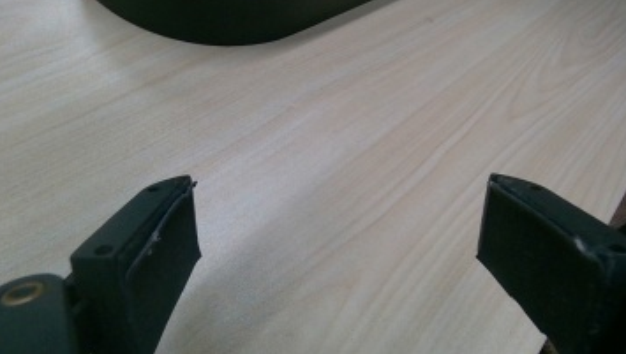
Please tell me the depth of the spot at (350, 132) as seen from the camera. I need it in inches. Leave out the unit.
7.2
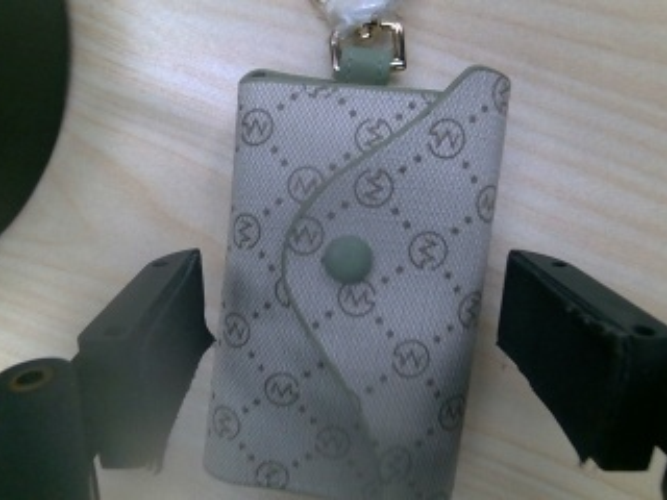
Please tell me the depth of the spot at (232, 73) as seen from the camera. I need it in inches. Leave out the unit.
4.8
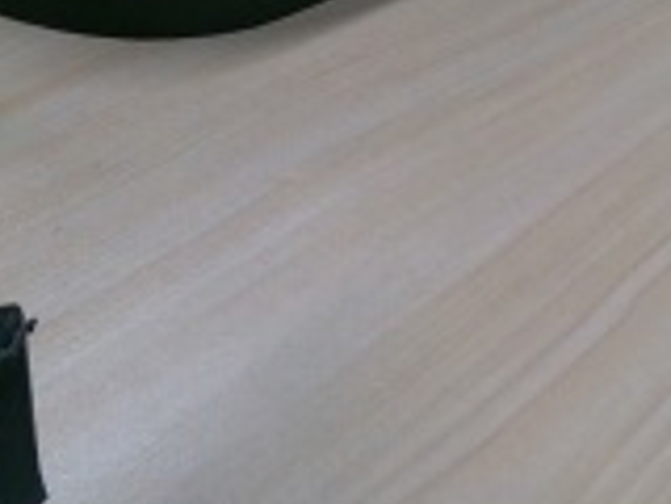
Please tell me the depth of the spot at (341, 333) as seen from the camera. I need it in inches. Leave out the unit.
6.8
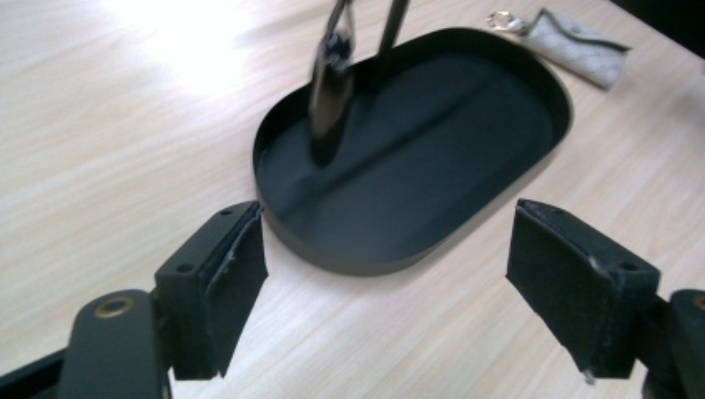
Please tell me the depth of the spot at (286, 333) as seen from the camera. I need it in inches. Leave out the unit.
8.3
